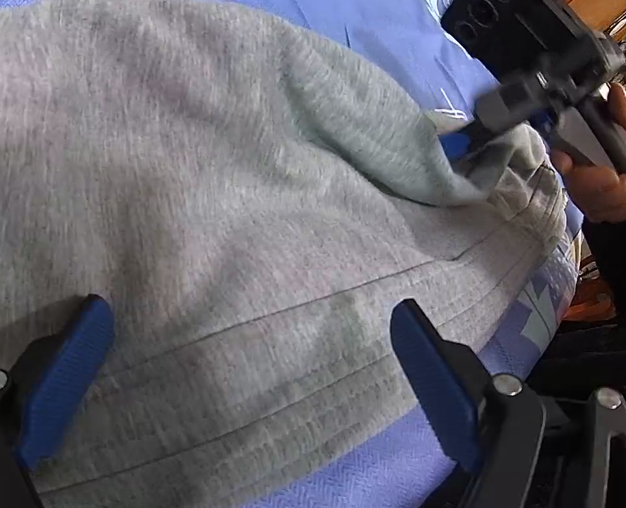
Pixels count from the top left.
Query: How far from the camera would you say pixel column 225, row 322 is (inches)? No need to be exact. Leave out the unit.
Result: 5
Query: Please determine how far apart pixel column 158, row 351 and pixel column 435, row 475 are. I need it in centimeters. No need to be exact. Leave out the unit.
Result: 14
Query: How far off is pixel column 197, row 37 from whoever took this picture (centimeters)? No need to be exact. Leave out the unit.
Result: 13
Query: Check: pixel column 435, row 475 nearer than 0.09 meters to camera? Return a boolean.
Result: false
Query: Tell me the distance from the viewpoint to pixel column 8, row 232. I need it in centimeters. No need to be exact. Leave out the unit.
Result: 9
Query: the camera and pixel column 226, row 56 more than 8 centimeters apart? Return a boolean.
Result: true
